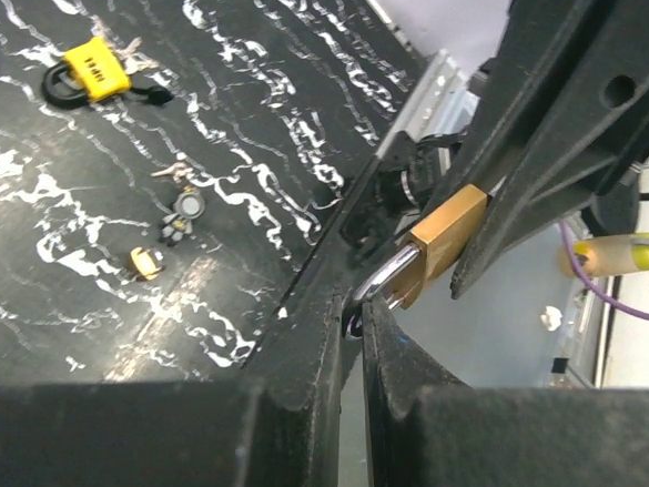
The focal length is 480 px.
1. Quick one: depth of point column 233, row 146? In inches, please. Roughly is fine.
21 inches
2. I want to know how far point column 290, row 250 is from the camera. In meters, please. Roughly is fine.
0.55 meters
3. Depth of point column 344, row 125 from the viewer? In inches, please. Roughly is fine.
25 inches
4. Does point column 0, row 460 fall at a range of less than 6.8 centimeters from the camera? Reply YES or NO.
YES
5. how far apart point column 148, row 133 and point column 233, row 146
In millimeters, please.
89 millimeters
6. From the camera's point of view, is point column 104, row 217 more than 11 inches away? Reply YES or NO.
YES
